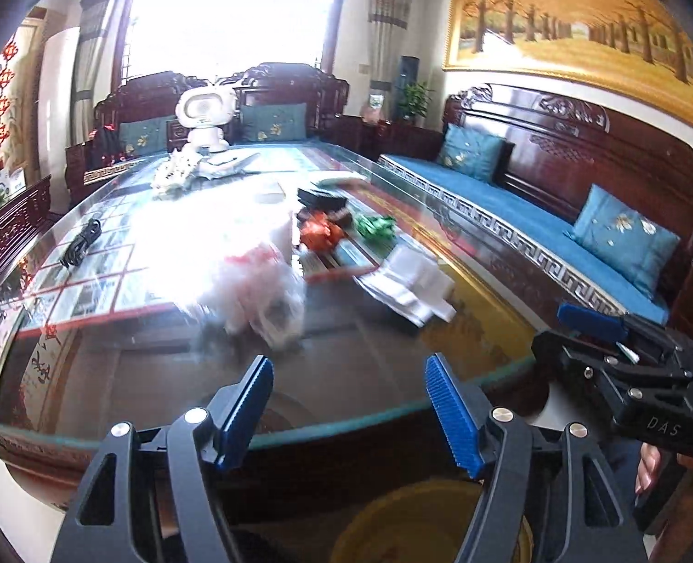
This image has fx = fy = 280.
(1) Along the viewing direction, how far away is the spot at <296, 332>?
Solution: 22.8 centimeters
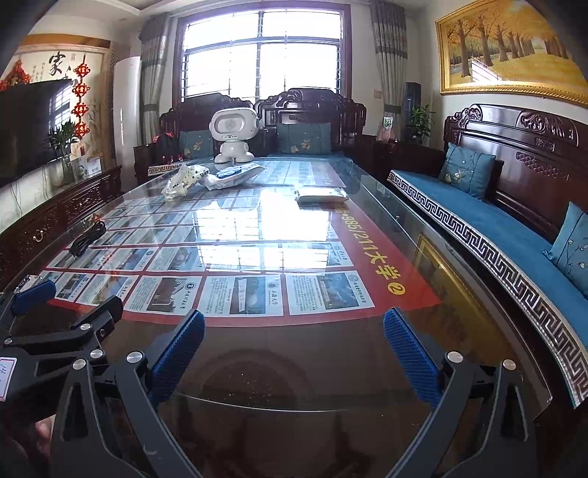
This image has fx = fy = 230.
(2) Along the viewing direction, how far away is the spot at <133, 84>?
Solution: 152.0 centimeters
